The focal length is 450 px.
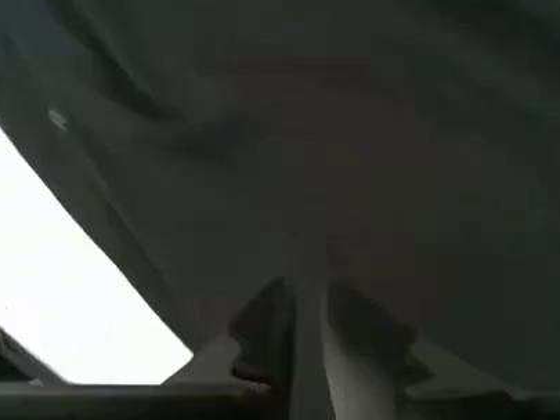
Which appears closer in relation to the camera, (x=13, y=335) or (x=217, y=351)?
(x=217, y=351)

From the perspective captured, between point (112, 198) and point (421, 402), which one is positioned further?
point (112, 198)

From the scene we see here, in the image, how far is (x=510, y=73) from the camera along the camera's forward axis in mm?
183

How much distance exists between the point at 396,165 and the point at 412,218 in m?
0.025

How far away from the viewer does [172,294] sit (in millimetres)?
243

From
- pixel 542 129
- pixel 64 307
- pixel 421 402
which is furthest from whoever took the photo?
pixel 64 307

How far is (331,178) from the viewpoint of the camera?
21.0 centimetres

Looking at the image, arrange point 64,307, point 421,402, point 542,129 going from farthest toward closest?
point 64,307 > point 542,129 > point 421,402

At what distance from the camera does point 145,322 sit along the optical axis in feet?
0.824

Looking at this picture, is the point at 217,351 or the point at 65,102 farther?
the point at 65,102

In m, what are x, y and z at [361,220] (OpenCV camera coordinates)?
(0.037, 0.005, 0.210)

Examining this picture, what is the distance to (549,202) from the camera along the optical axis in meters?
0.189

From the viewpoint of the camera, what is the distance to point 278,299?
0.288ft

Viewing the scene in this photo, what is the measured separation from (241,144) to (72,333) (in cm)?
16.1

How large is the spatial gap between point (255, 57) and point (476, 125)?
101 millimetres

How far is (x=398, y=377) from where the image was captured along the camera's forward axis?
2.42 inches

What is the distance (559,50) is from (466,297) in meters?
0.107

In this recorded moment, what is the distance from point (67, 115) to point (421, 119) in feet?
0.602

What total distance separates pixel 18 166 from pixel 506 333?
0.895ft

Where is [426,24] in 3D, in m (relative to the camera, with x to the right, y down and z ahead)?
(0.060, -0.076, 0.187)

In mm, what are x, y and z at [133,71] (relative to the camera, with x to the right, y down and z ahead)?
(-75, -71, 226)

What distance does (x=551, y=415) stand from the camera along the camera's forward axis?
0.114ft

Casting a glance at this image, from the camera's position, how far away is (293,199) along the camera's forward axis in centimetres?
21.6
